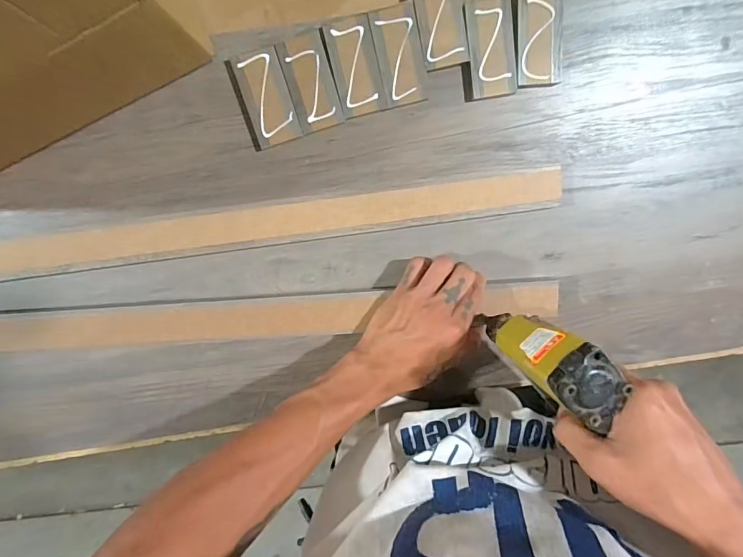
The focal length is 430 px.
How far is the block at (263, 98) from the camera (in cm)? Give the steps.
Endpoints: (249, 52), (280, 143)
Real size ≈ 8.5 cm
Size in the image = √((280 - 249)² + (143 - 52)²) = 96 px
Distance from the camera = focal length · real size / size in the image = 430 · 8.5 / 96 = 38.1 cm
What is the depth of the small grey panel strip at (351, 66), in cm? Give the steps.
Endpoints: (344, 18), (366, 114)
Real size ≈ 8.7 cm
Size in the image = √((366 - 344)² + (114 - 18)²) = 98 px
Distance from the camera = focal length · real size / size in the image = 430 · 8.7 / 98 = 38.2 cm
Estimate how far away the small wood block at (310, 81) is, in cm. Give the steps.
Endpoints: (295, 34), (324, 129)
Real size ≈ 8.7 cm
Size in the image = √((324 - 295)² + (129 - 34)²) = 99 px
Distance from the camera = focal length · real size / size in the image = 430 · 8.7 / 99 = 37.8 cm
